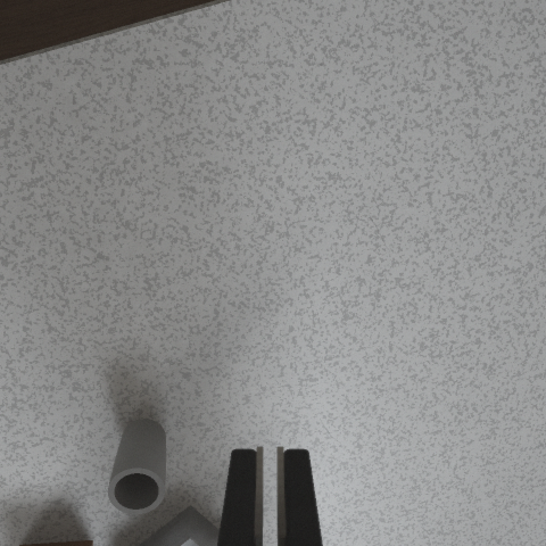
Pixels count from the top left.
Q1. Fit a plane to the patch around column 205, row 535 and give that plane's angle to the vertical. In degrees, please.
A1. 0

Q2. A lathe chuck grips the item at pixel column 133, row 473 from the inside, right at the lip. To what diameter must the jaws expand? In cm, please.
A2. 2.4

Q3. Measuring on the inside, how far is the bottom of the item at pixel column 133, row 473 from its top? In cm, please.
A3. 4.5

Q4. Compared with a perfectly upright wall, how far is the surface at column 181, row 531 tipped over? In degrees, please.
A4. 0

